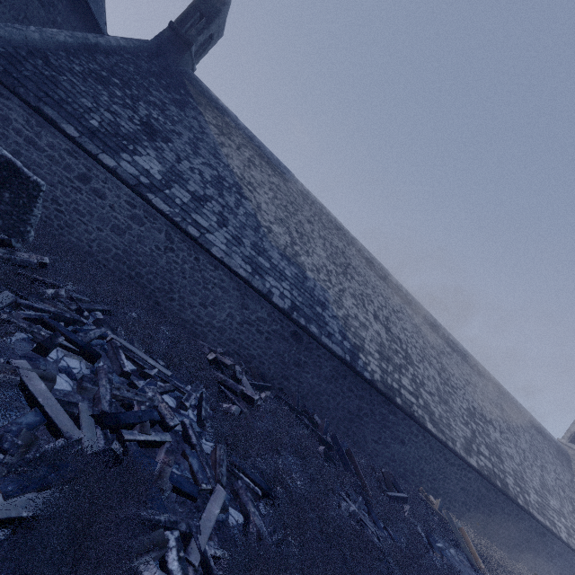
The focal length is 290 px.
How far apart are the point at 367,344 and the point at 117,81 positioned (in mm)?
14061

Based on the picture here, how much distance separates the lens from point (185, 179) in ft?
33.5

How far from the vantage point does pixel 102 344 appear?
5.69 meters

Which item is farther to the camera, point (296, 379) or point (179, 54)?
point (179, 54)

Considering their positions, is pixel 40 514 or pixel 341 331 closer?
pixel 40 514

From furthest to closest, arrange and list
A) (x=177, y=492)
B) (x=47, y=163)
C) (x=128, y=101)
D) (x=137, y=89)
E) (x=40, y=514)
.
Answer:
1. (x=137, y=89)
2. (x=128, y=101)
3. (x=47, y=163)
4. (x=177, y=492)
5. (x=40, y=514)

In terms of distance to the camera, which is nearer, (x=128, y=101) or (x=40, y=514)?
(x=40, y=514)

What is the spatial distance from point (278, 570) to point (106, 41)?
1604 centimetres

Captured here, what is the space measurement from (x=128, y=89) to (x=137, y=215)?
18.0ft

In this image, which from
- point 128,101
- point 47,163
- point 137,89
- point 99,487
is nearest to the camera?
point 99,487

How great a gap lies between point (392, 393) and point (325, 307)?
4572 millimetres

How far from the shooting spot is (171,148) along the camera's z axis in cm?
1052

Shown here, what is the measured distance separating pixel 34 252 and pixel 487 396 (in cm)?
2463

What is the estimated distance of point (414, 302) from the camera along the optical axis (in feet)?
63.4

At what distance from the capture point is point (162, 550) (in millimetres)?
2918

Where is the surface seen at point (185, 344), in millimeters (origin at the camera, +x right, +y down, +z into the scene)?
(-2857, 1598, 8055)

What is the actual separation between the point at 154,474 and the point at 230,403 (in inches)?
127

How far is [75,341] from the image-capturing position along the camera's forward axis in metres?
4.81

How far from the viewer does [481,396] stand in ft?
61.6

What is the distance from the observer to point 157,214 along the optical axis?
9039 mm

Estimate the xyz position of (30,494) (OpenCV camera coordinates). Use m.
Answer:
(-2.23, 1.80, 2.50)

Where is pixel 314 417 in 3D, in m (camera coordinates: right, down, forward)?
(0.95, 4.65, 10.30)

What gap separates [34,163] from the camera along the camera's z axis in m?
8.06
